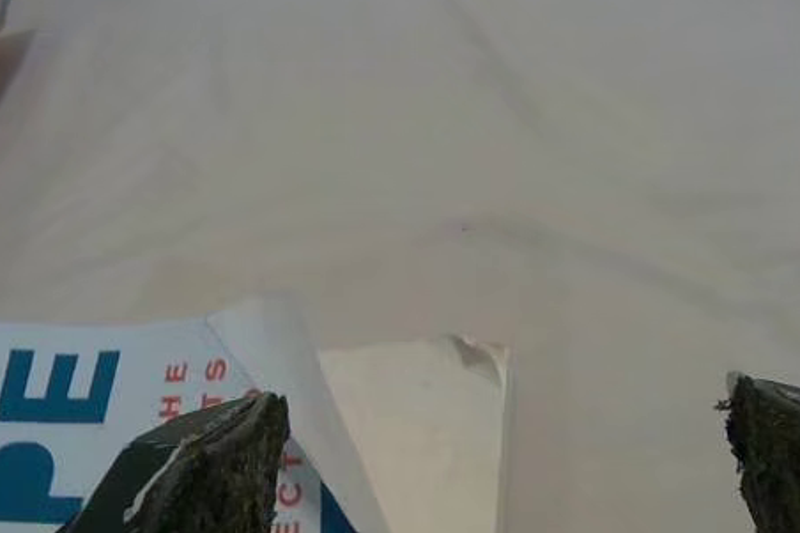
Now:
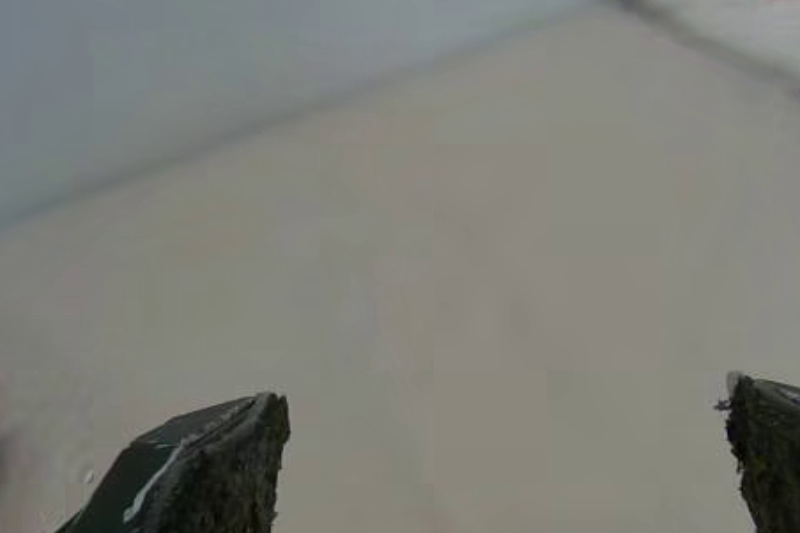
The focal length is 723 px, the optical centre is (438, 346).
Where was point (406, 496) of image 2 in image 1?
[479, 36]
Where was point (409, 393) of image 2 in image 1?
out of view
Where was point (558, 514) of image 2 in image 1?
[678, 37]
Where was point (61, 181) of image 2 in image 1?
out of view
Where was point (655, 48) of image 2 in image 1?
out of view
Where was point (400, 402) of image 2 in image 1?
out of view
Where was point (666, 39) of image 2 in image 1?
out of view
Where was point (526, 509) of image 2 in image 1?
[635, 36]
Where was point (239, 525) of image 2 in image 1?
on the gripper
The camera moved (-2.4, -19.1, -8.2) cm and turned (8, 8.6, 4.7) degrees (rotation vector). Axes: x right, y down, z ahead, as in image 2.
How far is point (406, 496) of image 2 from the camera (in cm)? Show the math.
Same point in image 1: (479, 36)
Lens distortion: small
Without the rotation = (479, 36) rotated by (-8, -8.6, -4.7) degrees = (350, 150)
Shift in y = 150 − 496 = -346 px
Pixels from centre = 150 − 346 = -196 px
Depth = (focal length × move down − pixels from centre × move ahead) / shift = (723 × (-19.1) − (-196) × (-8.2)) / (-346) = (-13809.3 − 1607.2) / (-346) = -15416.5 / (-346) = 44.6 cm
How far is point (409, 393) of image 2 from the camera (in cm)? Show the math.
Same point in image 1: out of view, so can't triangulate
Depth by eye ≈ 49.7 cm
